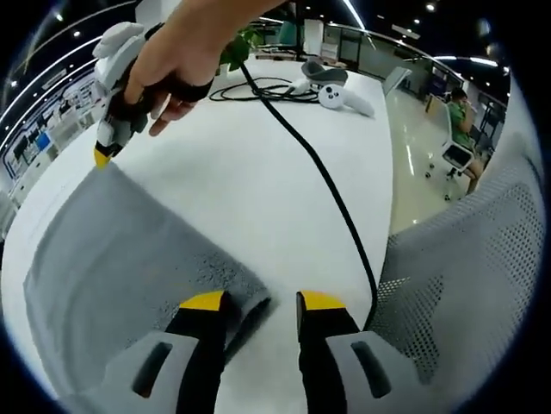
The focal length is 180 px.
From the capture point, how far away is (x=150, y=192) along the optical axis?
0.193 meters

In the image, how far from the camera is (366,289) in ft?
0.415

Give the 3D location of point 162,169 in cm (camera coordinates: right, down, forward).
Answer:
(-15.3, -5.7, 22.1)

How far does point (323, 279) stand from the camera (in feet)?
0.442

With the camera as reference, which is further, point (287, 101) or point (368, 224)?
point (287, 101)

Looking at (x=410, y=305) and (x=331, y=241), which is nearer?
(x=410, y=305)

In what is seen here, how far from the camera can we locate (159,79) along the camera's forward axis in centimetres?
11.1

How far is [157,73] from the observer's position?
10.0cm

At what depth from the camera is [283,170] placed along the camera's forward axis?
215 mm

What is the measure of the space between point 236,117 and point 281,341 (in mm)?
351

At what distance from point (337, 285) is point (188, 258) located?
12.7cm

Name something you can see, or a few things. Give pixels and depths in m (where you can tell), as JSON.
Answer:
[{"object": "white controller", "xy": [341, 95], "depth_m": 0.328}, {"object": "black cable", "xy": [327, 181]}, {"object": "towel", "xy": [120, 259], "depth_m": 0.135}]

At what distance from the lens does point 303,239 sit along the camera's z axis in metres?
0.158

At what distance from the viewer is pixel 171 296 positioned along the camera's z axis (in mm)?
121

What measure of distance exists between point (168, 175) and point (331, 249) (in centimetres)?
21.4

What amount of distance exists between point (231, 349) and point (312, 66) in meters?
0.747

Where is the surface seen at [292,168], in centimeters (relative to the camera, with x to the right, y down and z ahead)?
(2.6, -5.0, 21.8)

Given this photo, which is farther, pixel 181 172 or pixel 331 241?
pixel 181 172
